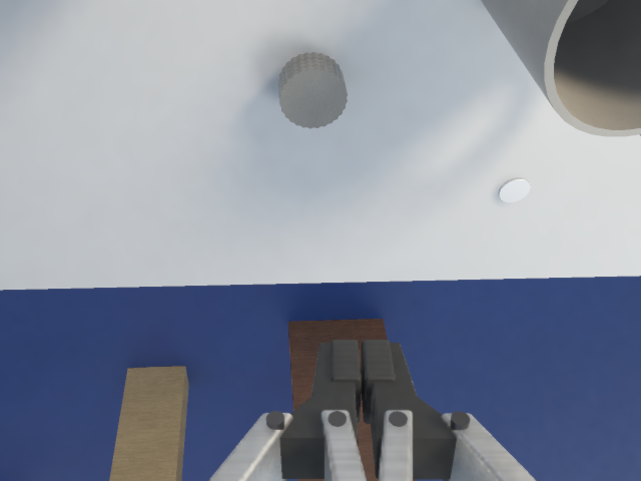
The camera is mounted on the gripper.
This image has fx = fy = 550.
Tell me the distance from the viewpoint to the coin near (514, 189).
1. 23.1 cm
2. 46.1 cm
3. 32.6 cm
3
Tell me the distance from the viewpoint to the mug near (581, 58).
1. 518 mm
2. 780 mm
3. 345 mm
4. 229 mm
4
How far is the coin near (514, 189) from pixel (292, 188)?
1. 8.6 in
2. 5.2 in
2
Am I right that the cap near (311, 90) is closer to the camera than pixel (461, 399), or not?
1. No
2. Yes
2
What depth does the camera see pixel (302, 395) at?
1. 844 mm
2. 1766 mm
2
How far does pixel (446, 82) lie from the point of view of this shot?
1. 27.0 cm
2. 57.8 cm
1
